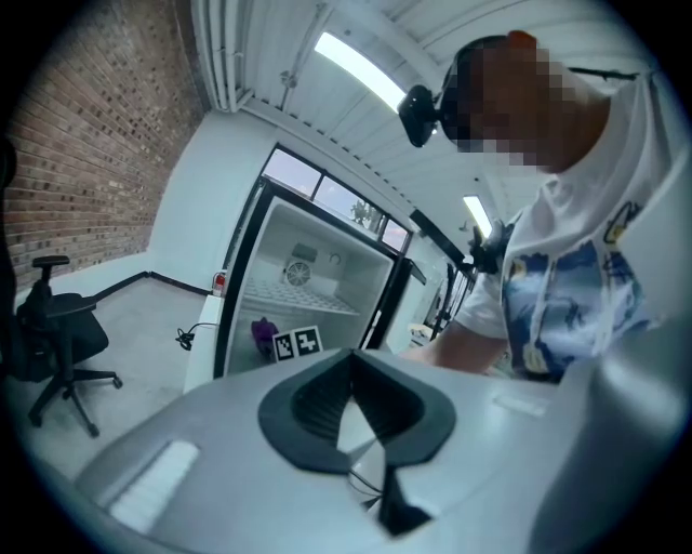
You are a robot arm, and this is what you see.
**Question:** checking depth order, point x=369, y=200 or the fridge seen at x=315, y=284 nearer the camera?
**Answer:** fridge seen at x=315, y=284

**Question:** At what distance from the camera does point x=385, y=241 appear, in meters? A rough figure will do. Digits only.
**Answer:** 3.4

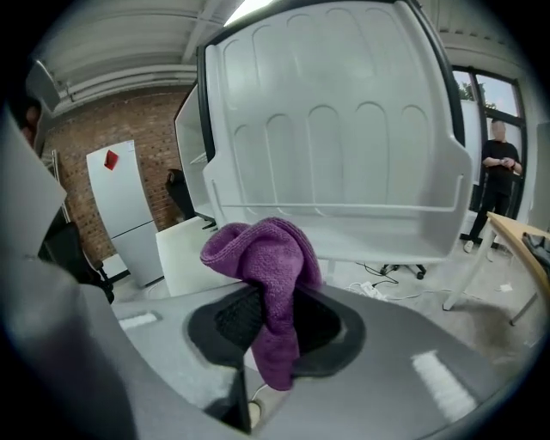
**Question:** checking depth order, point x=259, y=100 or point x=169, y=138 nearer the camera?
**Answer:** point x=259, y=100

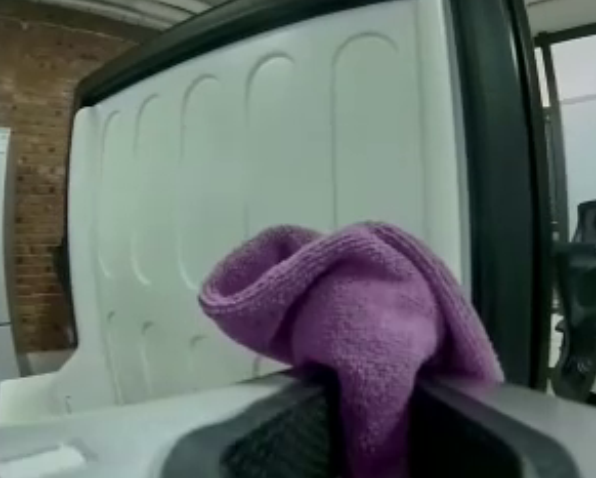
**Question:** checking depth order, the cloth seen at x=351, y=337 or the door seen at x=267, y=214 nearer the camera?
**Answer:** cloth

